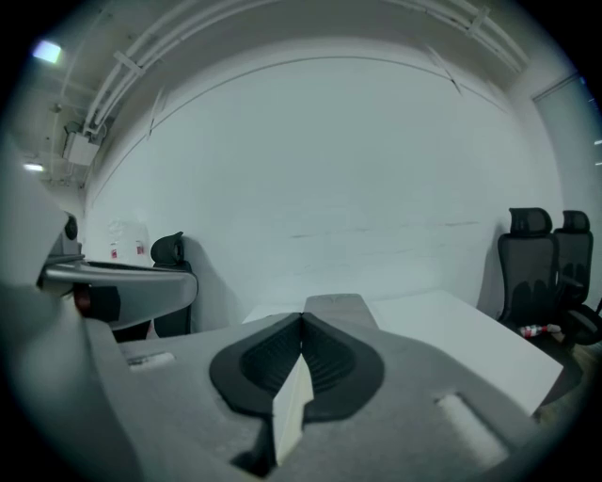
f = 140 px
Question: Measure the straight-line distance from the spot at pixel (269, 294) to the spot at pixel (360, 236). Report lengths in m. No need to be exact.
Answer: The straight-line distance between the spot at pixel (269, 294) and the spot at pixel (360, 236) is 0.49 m.

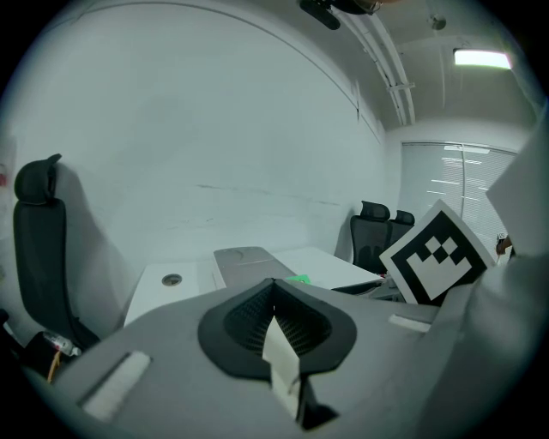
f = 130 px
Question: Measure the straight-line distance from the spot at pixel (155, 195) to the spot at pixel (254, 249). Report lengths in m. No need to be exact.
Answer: The straight-line distance between the spot at pixel (155, 195) and the spot at pixel (254, 249) is 0.43 m.

